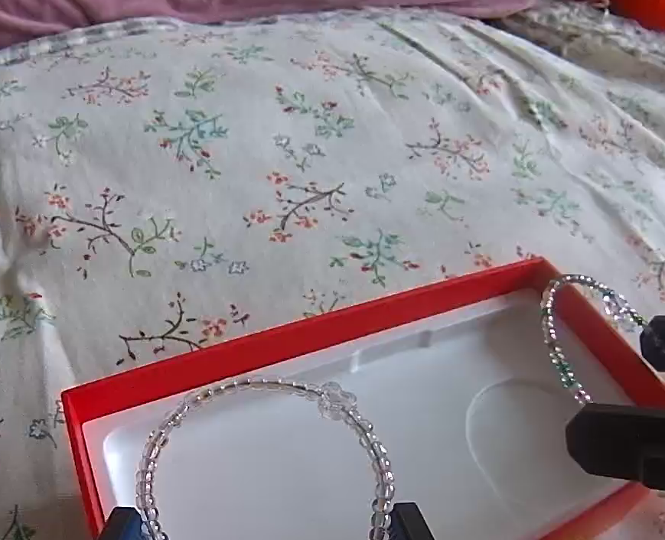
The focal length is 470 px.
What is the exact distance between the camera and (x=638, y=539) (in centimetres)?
17.5

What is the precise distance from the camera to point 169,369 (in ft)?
0.51

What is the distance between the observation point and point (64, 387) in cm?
19.9

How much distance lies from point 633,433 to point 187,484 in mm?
119

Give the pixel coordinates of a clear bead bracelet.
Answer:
[262, 516]

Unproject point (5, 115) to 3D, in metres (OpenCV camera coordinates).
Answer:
(-0.195, -0.104, 0.296)

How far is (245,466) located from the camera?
0.15 m

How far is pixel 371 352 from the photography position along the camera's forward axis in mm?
185

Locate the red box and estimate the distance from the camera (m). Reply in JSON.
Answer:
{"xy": [422, 309], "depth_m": 0.194}

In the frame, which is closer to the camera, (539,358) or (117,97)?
(539,358)

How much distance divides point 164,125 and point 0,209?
0.343 feet

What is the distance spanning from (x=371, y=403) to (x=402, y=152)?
208mm

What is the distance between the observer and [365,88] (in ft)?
1.22

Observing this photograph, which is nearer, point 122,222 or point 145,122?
point 122,222

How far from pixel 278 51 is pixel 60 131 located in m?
0.17

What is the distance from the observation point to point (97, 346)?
8.58 inches

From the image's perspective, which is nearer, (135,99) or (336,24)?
(135,99)

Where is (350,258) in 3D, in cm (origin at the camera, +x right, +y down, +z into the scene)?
(0.9, -0.5, 27.3)

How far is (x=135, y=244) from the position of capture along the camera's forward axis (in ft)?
0.86
